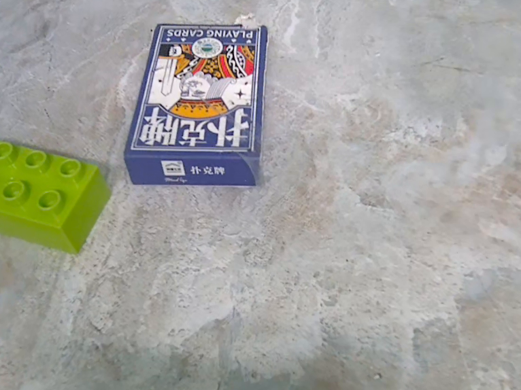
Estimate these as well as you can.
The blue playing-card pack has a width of 61 mm.
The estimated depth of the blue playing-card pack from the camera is 215 mm.
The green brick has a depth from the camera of 194 mm.
